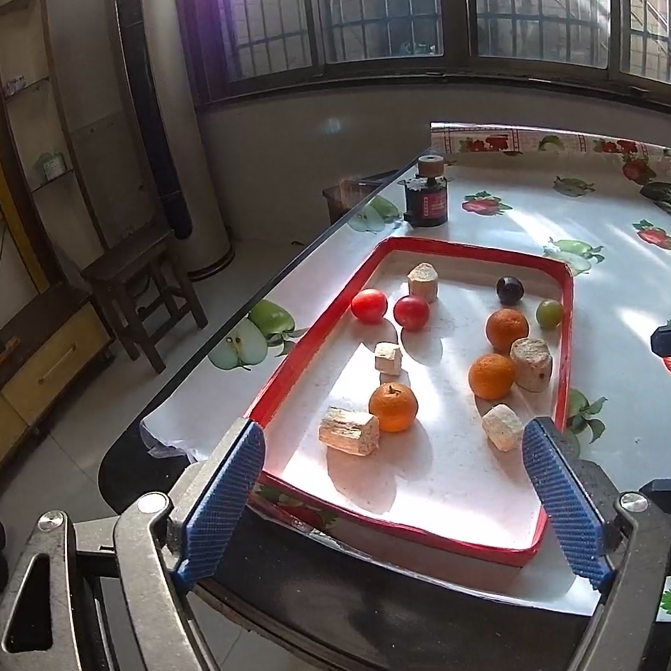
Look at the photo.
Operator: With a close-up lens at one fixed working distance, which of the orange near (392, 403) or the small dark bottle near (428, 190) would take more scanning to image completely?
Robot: the small dark bottle
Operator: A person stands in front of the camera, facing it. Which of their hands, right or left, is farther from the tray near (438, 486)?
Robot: right
